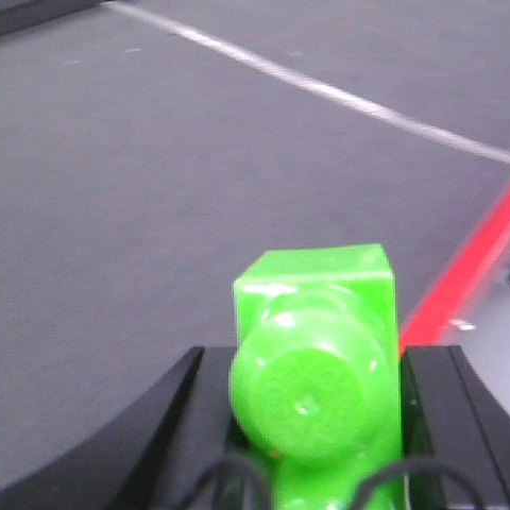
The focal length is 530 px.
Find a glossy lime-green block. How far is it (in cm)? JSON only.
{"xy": [316, 387], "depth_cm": 8.6}
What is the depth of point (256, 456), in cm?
9.4
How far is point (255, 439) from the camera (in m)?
0.089
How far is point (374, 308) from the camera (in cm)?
10.2
